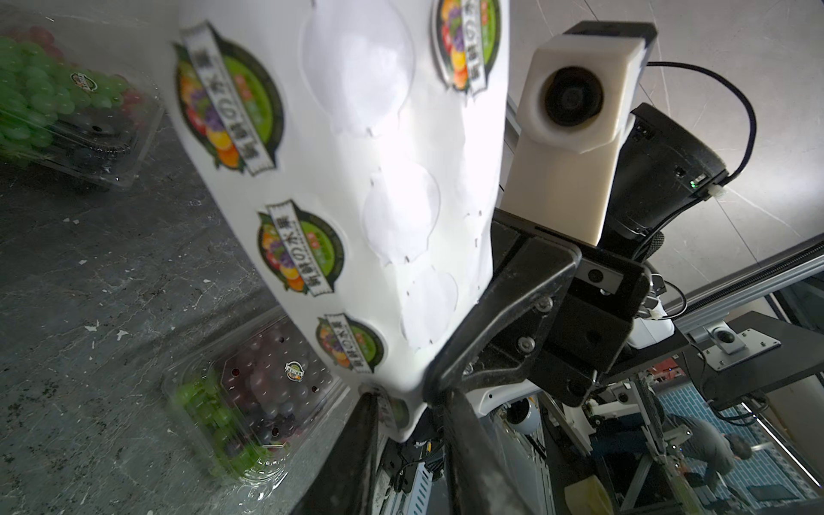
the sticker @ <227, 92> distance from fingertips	9 cm.
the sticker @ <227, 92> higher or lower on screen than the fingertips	Higher.
